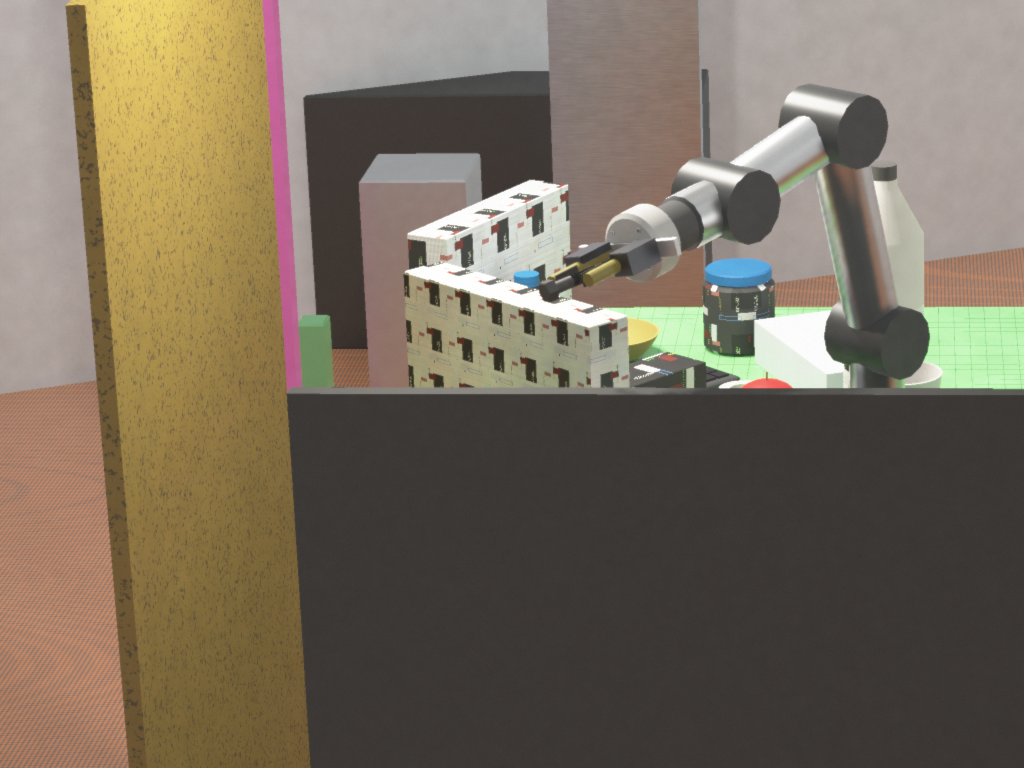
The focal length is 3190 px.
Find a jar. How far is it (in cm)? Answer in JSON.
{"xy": [736, 304], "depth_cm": 380.7}
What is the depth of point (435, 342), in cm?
346.7
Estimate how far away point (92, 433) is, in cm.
629.9
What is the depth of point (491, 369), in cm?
340.3
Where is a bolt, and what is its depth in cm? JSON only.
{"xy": [558, 286], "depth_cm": 295.5}
